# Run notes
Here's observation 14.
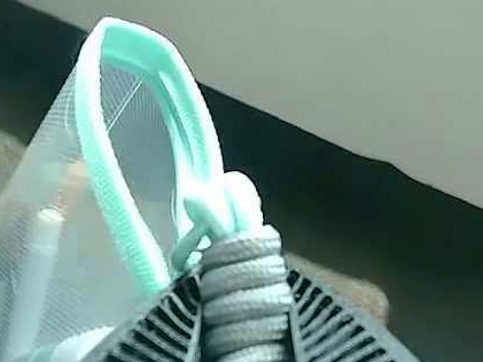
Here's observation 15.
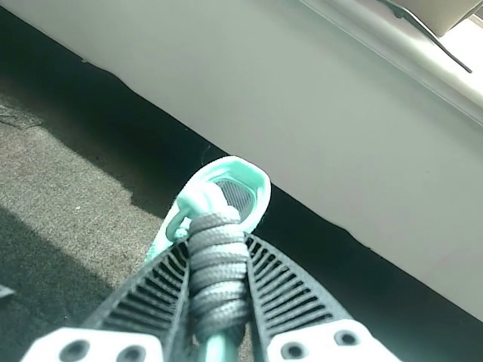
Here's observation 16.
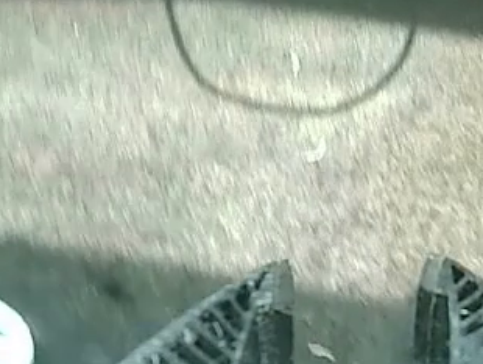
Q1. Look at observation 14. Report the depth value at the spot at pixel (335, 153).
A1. Approximately 49.9 centimeters.

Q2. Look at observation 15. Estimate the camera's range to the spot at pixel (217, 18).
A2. Its depth is about 38.5 centimeters.

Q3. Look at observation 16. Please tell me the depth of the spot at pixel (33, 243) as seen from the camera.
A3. 25.1 centimeters.

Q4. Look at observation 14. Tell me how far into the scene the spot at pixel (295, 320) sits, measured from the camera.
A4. It's about 10.3 centimeters away.

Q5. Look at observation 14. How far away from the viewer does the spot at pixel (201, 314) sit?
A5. The spot at pixel (201, 314) sits about 11.1 centimeters away.

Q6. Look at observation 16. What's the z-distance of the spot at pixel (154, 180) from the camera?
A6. About 25.7 centimeters.

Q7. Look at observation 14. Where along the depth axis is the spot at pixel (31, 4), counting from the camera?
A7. Close to 49.6 centimeters.

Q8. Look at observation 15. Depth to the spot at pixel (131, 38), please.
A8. It's about 45.1 centimeters away.

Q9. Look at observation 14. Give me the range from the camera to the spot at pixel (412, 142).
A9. That's 45.1 centimeters.

